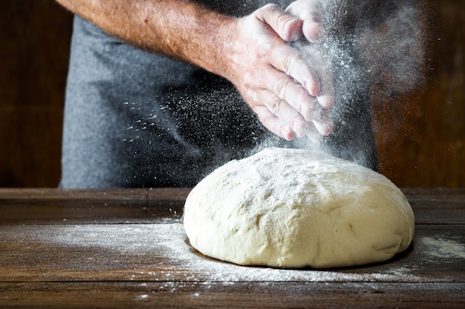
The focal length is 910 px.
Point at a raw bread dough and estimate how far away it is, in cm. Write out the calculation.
Position in the image: (297, 213)
Opposite edges: (186, 208), (413, 217)
Apparent span = √((413 - 186)² + (217 - 208)²) = 227 px
Physical span ≈ 28.0 cm
Distance = focal length × physical span / apparent span = 910 × 28.0 / 227 = 112.2 cm
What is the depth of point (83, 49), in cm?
164.3
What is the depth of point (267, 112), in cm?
128.7
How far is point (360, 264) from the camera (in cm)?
110.2
